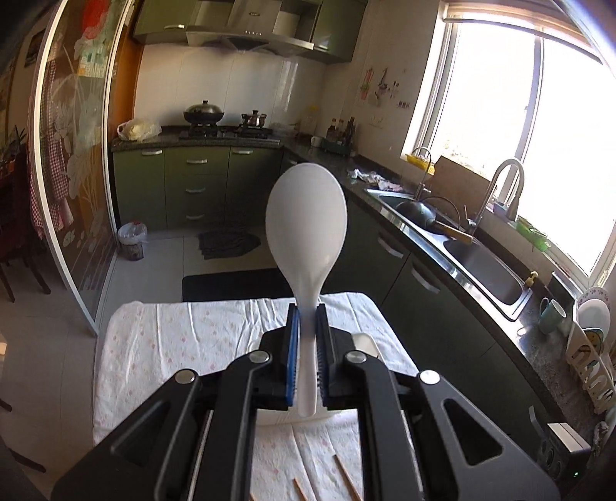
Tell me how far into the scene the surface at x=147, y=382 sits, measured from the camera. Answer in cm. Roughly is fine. 27 cm
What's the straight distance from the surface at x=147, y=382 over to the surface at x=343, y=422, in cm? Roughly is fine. 32 cm
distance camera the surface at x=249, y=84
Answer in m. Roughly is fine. 1.67 m
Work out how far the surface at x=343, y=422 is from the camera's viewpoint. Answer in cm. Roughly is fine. 30 cm
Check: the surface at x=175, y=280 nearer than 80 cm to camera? no
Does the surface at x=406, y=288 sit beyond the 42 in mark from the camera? no
